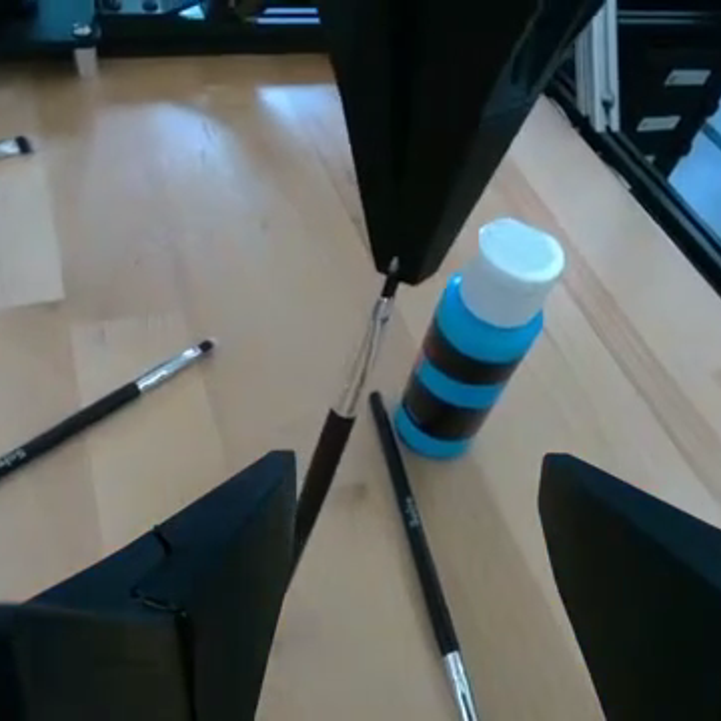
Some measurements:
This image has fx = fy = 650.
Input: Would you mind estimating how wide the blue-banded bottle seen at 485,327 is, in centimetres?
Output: Approximately 3.1 cm
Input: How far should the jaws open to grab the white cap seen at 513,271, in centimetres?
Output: Approximately 2.4 cm
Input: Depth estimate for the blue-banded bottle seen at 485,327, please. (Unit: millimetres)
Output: Approximately 201 mm
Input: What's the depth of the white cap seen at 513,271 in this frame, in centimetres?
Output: Approximately 18.5 cm
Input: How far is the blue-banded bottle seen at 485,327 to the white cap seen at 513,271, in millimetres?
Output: Approximately 23 mm
